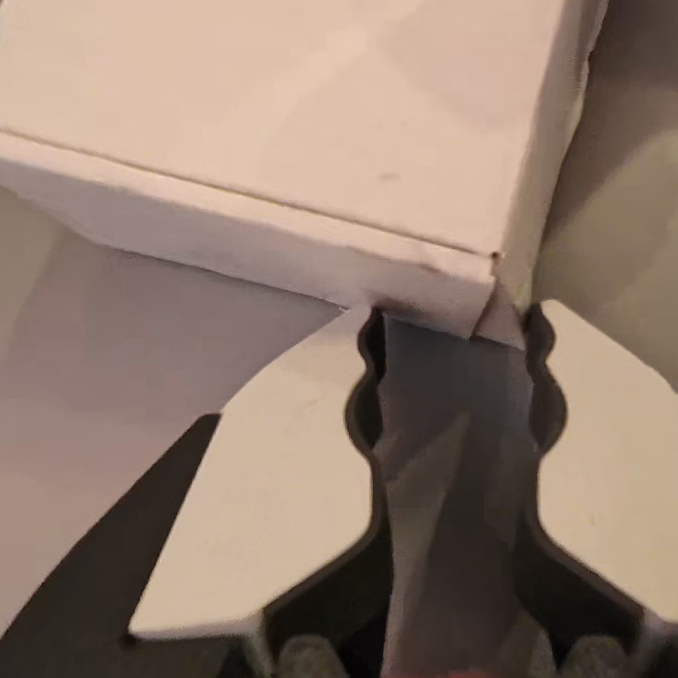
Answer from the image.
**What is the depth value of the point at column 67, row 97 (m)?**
Around 0.117 m.

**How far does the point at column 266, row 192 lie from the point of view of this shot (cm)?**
Around 10.6 cm.

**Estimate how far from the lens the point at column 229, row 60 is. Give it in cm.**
Around 11.3 cm.

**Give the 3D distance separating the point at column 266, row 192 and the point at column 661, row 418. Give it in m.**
Around 0.079 m.

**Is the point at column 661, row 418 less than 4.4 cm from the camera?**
No.

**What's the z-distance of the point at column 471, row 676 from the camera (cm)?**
Around 13.0 cm.

